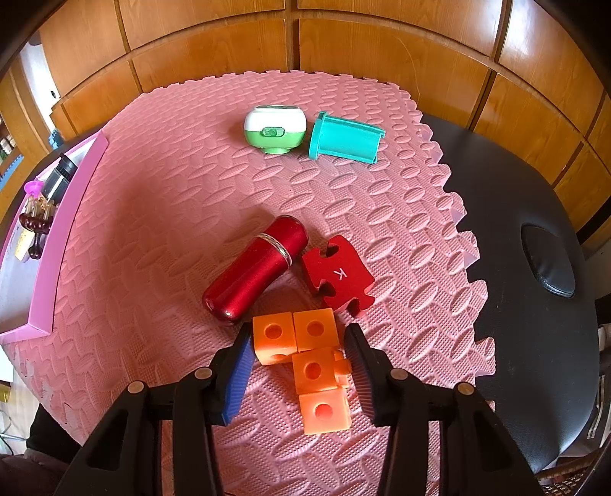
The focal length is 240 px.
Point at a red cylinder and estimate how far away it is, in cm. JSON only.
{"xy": [256, 273], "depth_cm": 11.8}
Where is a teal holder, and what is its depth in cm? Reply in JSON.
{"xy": [346, 137], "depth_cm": 16.7}
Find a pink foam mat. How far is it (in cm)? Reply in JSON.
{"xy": [172, 198], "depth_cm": 17.5}
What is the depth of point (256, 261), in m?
0.120
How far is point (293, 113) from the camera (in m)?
0.156
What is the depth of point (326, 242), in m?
0.155
